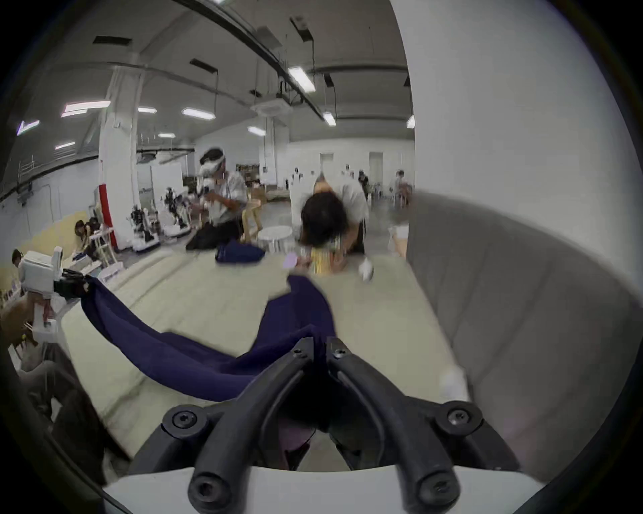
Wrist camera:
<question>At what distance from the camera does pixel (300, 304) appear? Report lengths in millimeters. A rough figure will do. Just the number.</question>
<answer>603</answer>
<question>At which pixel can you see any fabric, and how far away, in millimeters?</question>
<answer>(194, 357), 392 millimeters</answer>
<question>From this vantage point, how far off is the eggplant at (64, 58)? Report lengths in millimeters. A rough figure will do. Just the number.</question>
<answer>not in this picture</answer>
